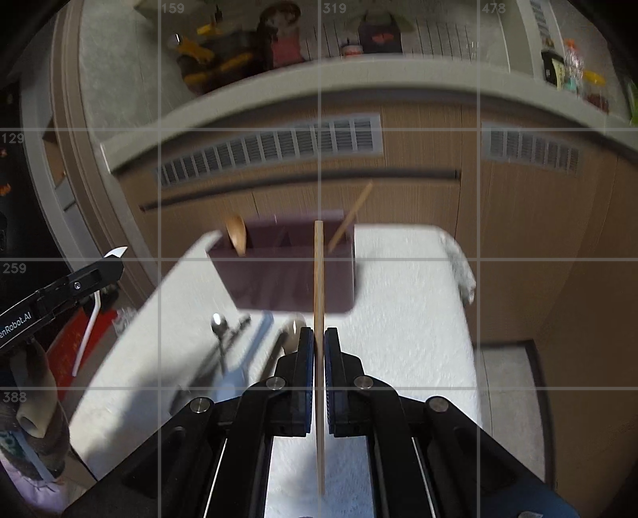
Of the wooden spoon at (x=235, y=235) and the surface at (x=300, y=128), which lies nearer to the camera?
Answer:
the wooden spoon at (x=235, y=235)
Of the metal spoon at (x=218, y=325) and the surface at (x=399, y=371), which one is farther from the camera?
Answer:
the metal spoon at (x=218, y=325)
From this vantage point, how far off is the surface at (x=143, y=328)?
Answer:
roughly 35 cm
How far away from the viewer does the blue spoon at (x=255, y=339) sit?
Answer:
roughly 30 cm
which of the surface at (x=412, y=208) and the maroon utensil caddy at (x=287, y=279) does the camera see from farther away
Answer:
the surface at (x=412, y=208)
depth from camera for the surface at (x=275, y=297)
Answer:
roughly 32 cm
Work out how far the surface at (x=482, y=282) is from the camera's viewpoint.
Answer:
roughly 52 cm
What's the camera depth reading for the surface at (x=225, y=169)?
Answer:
roughly 50 cm
